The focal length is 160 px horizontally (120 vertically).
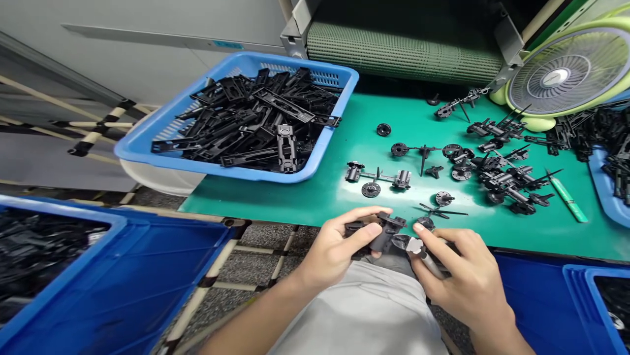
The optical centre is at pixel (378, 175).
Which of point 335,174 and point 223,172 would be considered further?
point 335,174

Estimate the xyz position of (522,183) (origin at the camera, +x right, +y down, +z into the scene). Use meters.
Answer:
(0.313, 0.022, 0.349)

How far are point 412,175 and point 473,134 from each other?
23.7cm

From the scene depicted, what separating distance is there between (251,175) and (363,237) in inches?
7.01

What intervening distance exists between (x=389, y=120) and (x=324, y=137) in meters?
0.230

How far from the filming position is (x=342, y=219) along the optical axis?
0.573 feet

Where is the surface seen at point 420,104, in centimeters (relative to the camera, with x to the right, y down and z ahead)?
(11.8, -27.0, 45.5)

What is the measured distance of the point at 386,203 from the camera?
31.4 cm

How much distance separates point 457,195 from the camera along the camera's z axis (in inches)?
13.25

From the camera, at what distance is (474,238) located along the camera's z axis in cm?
17.4

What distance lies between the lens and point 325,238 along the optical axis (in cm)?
16.8

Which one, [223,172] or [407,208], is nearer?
[223,172]

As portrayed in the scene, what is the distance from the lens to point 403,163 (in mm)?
368

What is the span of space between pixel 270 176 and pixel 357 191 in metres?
0.153

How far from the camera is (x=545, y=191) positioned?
14.47 inches

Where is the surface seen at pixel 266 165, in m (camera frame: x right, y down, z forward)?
(-0.171, -0.022, 0.243)

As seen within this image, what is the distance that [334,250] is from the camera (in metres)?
0.150

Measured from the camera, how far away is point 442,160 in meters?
0.381

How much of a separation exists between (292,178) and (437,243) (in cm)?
20.1

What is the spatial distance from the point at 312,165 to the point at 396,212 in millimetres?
188
